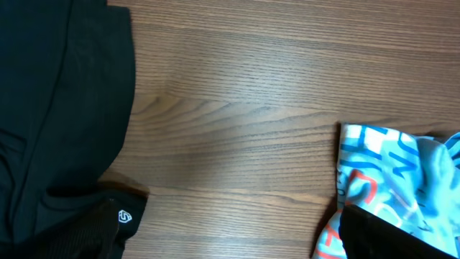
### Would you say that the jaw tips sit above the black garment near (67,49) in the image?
No

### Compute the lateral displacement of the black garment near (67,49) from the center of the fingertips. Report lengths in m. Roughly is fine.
0.20 metres to the left

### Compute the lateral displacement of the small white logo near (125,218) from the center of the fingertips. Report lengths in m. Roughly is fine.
0.14 metres to the left

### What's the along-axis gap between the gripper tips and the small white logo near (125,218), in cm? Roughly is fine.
Around 15 centimetres

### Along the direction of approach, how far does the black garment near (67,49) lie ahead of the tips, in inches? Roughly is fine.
Around 9 inches

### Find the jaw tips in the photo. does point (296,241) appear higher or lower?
Lower

